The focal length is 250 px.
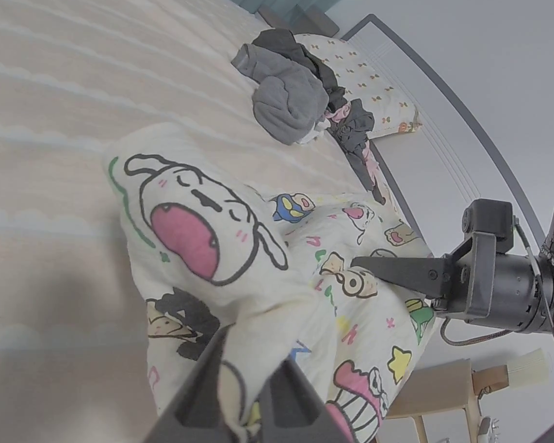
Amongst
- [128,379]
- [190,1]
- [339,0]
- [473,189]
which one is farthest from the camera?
[339,0]

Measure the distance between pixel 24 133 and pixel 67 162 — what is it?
48mm

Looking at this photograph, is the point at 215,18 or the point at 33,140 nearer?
the point at 33,140

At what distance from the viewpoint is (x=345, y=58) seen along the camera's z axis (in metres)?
1.056

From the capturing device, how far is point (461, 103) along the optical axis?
87.0 centimetres

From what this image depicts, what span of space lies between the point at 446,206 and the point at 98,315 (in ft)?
3.643

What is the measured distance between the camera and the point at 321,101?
19.36 inches

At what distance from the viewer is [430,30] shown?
0.942 metres

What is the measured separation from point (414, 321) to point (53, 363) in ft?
0.773

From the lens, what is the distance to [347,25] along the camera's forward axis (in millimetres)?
1244

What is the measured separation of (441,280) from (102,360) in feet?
0.768

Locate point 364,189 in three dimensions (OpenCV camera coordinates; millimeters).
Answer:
(255, -90, 719)

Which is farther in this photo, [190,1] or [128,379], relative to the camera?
[190,1]

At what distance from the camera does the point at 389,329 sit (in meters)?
0.135

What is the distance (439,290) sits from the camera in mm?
162

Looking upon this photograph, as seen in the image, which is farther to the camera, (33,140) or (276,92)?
(276,92)

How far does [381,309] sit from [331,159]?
528mm

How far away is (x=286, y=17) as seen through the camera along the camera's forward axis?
1374mm

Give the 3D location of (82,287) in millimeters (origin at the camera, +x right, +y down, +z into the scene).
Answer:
(-128, 47, 136)

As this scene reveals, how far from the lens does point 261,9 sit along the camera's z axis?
1250 millimetres

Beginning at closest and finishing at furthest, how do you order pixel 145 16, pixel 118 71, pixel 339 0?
pixel 118 71 < pixel 145 16 < pixel 339 0

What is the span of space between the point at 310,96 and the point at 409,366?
473 millimetres

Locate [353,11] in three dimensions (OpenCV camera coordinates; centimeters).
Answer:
(51.2, -125.6, 121.4)
